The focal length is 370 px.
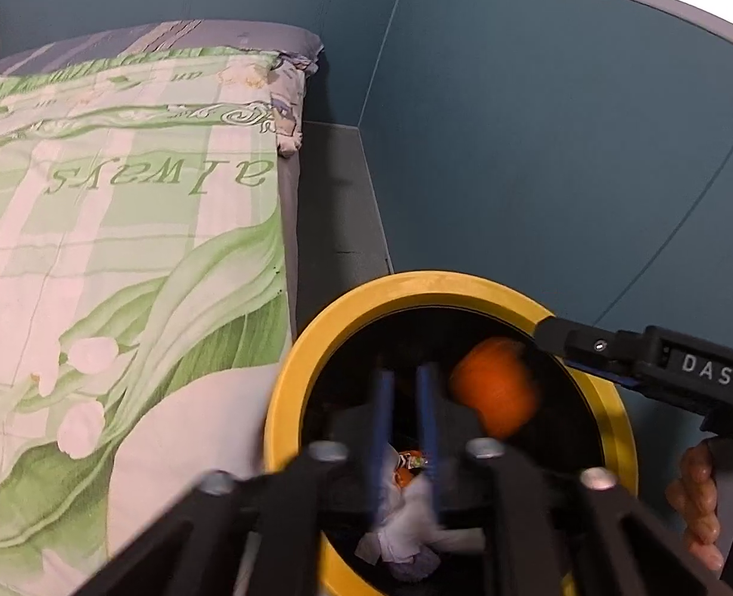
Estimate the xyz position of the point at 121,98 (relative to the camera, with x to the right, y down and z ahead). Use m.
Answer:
(-0.480, -0.369, 0.506)

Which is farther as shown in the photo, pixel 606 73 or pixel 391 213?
pixel 391 213

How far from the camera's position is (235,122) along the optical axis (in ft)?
1.672

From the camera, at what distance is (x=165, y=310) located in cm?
29.1

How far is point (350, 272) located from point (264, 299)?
707mm

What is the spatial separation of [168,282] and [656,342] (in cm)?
36.0

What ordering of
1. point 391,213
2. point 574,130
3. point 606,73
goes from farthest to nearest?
1. point 391,213
2. point 574,130
3. point 606,73

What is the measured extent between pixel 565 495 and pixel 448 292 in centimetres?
22.6

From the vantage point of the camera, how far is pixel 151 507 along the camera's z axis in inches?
7.38

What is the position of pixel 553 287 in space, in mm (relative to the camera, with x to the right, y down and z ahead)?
(252, -14, 450)

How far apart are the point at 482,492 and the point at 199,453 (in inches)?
8.68

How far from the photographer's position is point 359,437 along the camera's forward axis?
0.306 feet

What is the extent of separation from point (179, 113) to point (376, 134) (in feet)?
3.264

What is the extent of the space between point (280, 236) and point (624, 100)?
439 millimetres

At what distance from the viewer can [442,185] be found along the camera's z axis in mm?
787

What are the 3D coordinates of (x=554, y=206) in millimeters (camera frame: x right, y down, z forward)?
(257, -127, 446)

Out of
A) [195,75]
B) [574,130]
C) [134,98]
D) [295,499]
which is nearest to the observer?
[295,499]

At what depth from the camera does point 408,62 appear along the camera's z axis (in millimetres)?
1029

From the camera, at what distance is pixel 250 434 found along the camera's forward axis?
0.242m

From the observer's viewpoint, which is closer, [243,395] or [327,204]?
[243,395]

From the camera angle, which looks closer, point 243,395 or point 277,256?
point 243,395

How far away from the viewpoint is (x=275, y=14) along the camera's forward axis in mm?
1166

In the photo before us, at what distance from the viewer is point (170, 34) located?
911mm
